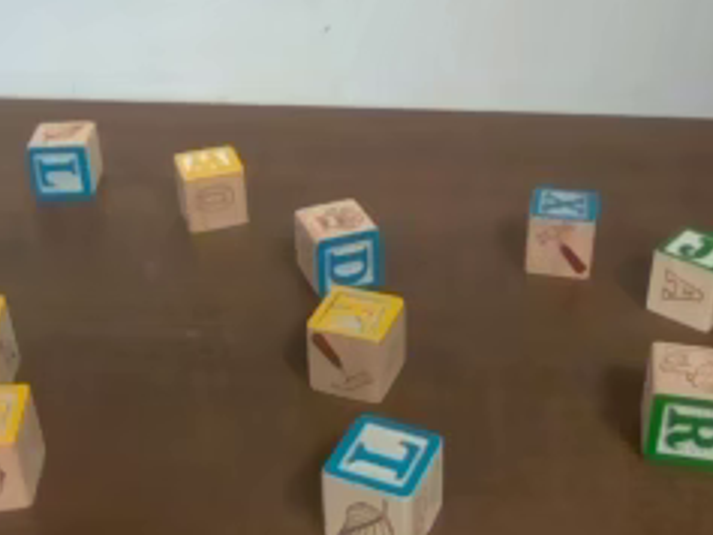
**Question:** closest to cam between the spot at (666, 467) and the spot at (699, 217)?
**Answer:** spot at (666, 467)

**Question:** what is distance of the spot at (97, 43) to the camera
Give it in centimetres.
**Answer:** 63.1

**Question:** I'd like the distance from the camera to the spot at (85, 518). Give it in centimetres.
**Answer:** 33.8

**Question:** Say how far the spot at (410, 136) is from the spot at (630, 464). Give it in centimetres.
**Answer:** 29.7

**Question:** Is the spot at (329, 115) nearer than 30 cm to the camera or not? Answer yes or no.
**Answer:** no

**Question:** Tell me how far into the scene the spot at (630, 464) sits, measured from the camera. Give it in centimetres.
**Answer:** 35.1

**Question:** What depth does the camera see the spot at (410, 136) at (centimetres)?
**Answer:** 59.8

